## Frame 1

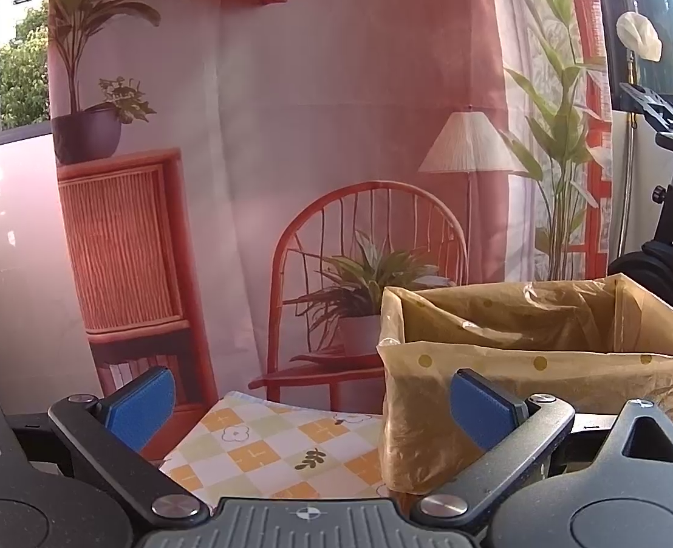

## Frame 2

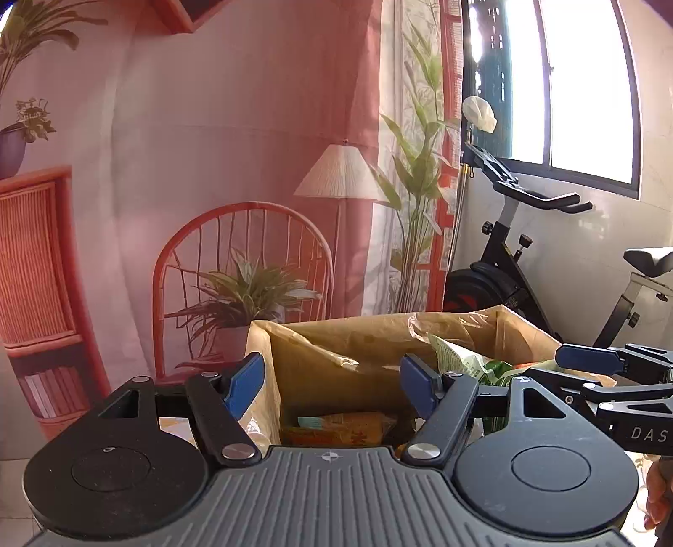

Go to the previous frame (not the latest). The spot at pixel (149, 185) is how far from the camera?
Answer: roughly 66.3 cm
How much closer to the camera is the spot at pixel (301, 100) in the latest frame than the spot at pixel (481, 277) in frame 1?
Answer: 38.9 cm
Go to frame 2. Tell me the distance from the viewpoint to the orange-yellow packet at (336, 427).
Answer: roughly 30.9 cm
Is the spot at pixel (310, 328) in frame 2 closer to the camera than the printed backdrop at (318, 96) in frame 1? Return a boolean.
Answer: true
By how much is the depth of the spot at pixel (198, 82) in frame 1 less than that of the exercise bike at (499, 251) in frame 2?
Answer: 44.7 cm
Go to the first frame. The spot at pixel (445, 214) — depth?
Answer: roughly 86.9 cm
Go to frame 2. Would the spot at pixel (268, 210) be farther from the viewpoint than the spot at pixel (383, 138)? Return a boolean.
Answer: false
